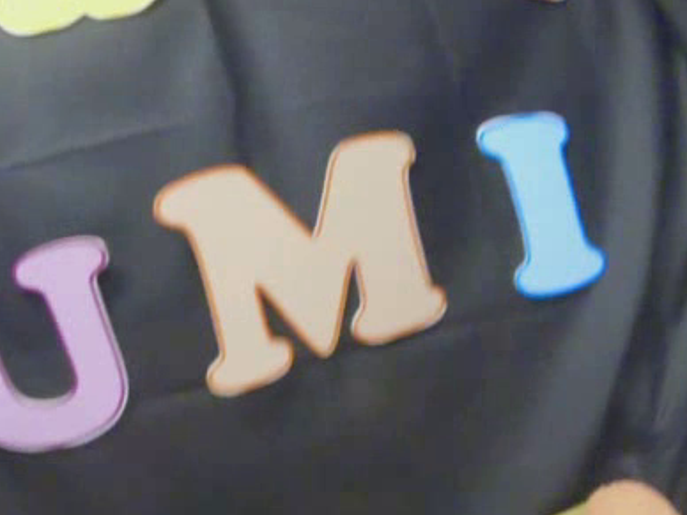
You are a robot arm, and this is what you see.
How far away from the viewer does the spot at 69,229 sit? Round it. Use a full sentence. -> The distance between the camera and the spot at 69,229 comes out to 71 cm.
How far is the spot at 532,16 from where the picture was taken? Round it. Use a full sentence. -> The z-distance from the camera to the spot at 532,16 is 92 cm.
How far into the scene is the spot at 680,174, counting from the camera? Round it. Use a full sentence. -> From the viewpoint of this photo, the spot at 680,174 is 92 cm away.
So how far away from us is the spot at 473,402 in this picture? Round it. Use a full sentence. -> The camera is separated from the spot at 473,402 by 86 cm.
From this vantage point, how far off is the spot at 438,195? Round it. Use a full sentence. -> From the viewpoint of this photo, the spot at 438,195 is 85 cm away.
How far off is the spot at 300,415 from whoever took this picture? Round it. Use a full sentence. -> The spot at 300,415 has a depth from the camera of 80 cm.
